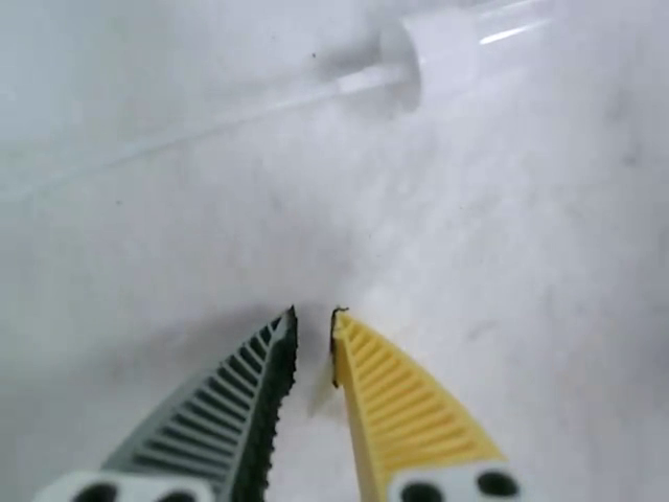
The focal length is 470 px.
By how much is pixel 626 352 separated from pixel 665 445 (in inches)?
1.16

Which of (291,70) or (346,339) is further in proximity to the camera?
(291,70)

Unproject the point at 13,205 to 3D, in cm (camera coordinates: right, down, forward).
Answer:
(-9.4, -1.4, 13.8)

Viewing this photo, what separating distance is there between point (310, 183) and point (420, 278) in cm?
4.5

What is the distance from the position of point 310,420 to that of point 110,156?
0.325ft

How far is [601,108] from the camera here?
158mm

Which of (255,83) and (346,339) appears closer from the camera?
(346,339)

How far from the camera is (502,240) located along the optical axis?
0.150 meters

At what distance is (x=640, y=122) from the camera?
6.25 inches

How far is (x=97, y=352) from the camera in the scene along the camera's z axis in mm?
137

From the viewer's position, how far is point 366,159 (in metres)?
0.150

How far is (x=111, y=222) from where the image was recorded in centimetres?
14.1

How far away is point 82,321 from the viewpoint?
13.8cm

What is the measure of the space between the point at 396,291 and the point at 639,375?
8.0 centimetres

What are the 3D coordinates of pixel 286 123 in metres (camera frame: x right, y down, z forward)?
(-0.015, -0.040, 0.149)

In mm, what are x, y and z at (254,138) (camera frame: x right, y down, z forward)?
(-25, -36, 148)

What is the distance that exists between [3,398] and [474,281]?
0.140m

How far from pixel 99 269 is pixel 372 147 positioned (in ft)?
0.297

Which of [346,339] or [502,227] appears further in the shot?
[502,227]

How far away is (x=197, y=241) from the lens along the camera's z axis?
0.143m

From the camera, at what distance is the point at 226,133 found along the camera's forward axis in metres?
0.147
